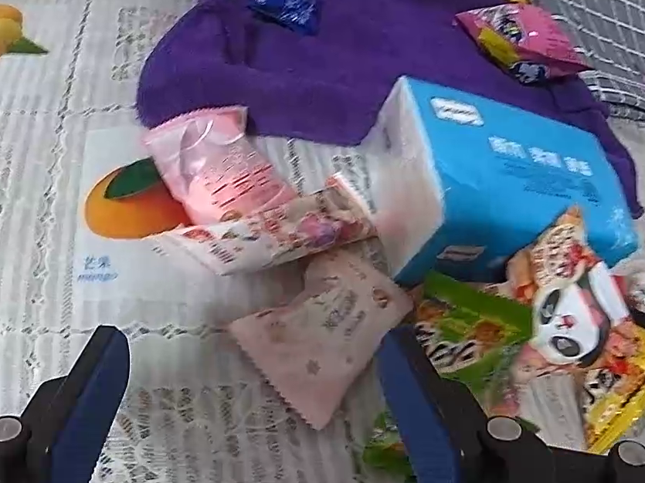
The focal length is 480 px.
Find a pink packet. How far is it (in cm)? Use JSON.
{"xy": [212, 170], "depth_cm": 20.7}
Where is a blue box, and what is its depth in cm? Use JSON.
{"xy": [470, 177], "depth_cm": 18.9}
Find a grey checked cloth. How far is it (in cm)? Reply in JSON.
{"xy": [602, 6], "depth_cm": 44.0}
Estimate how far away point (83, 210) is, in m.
0.203
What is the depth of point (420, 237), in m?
0.192
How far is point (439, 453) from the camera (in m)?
0.067
